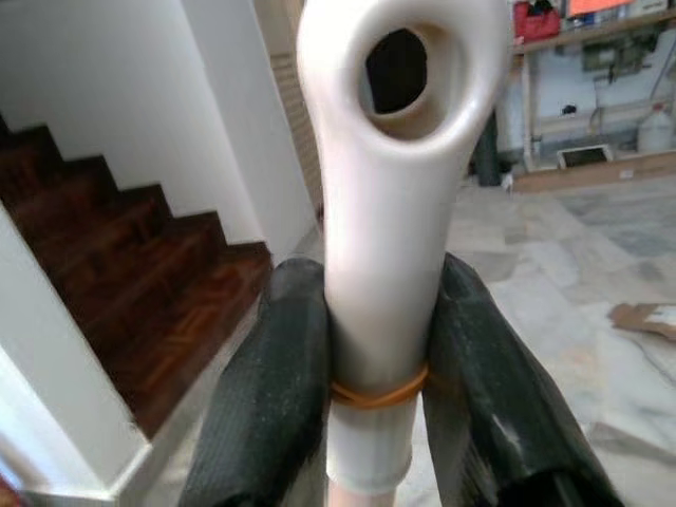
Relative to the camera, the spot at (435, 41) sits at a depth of 60 millimetres.
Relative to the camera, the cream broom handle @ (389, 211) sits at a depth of 63 millimetres.
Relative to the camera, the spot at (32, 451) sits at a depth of 951 millimetres.
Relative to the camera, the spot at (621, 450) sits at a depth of 876 millimetres.
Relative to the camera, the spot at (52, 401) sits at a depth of 868 millimetres.
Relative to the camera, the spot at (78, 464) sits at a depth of 929 millimetres.
